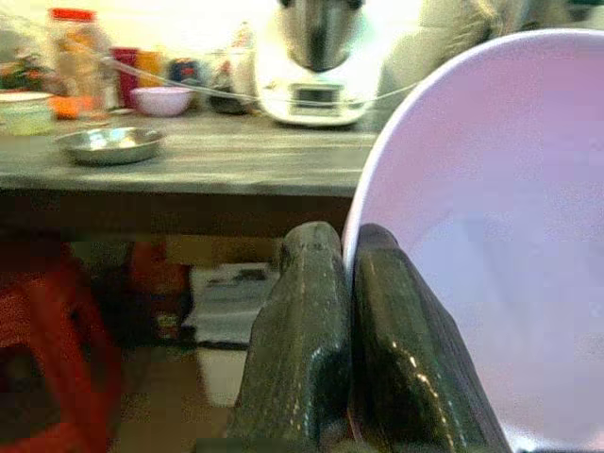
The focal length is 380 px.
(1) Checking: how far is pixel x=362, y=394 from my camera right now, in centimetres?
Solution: About 6.9cm
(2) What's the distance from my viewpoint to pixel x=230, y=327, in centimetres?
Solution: About 94.8cm
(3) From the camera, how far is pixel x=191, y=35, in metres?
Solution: About 1.107m
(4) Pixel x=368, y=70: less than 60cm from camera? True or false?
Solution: False
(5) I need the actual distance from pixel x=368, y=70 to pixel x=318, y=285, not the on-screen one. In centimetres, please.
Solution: About 92.6cm
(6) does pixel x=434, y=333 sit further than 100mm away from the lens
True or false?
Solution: False
